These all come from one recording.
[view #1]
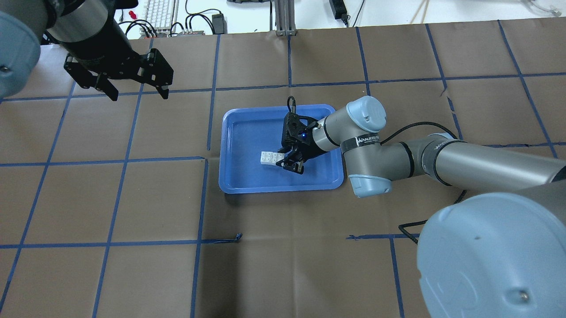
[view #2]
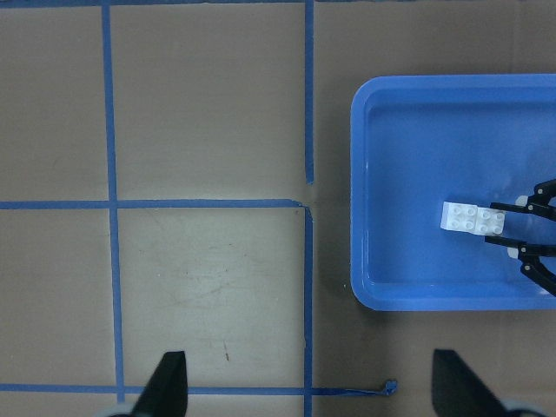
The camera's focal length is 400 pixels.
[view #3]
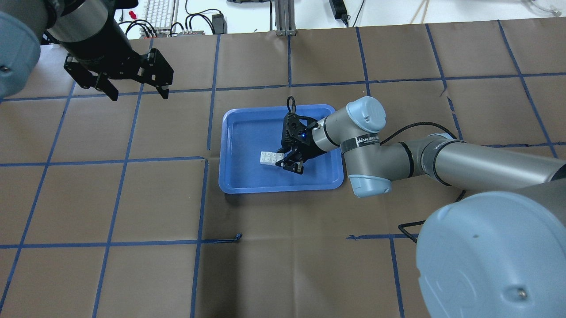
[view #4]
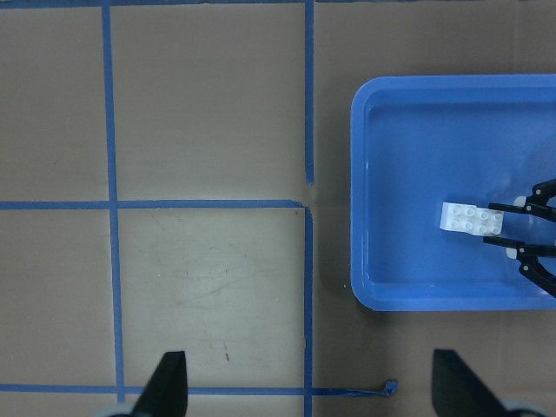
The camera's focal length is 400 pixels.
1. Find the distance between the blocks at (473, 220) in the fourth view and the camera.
Along the camera's viewing axis, the blocks at (473, 220) in the fourth view is 46.7cm out.
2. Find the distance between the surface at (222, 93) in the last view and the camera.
Seen from the camera, the surface at (222, 93) in the last view lies at a depth of 48.4cm.
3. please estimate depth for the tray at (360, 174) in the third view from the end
Along the camera's viewing axis, the tray at (360, 174) in the third view from the end is 45.5cm out.
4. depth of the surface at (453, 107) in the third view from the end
Relative to the camera, the surface at (453, 107) in the third view from the end sits at a depth of 47.5cm.
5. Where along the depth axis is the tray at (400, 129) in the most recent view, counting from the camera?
Relative to the camera, the tray at (400, 129) in the most recent view sits at a depth of 47.9cm.
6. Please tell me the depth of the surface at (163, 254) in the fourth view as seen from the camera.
The surface at (163, 254) in the fourth view is at a depth of 50.3cm.
